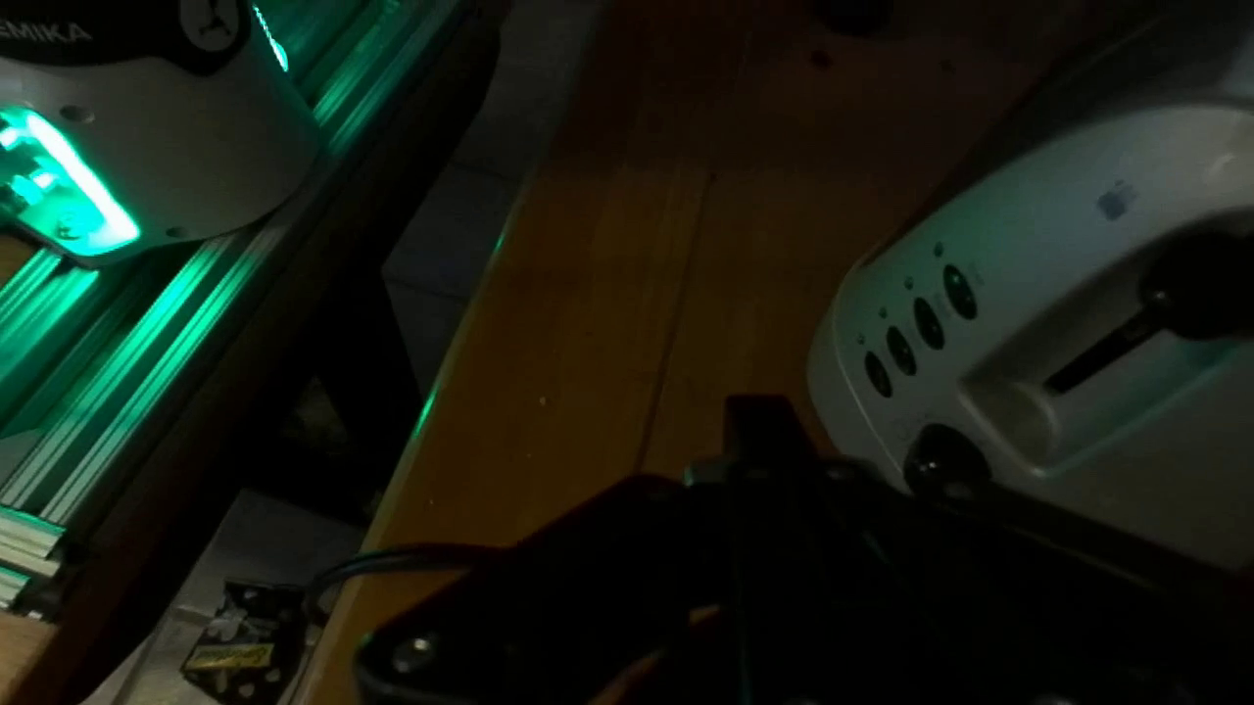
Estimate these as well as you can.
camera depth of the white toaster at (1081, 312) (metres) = 0.174
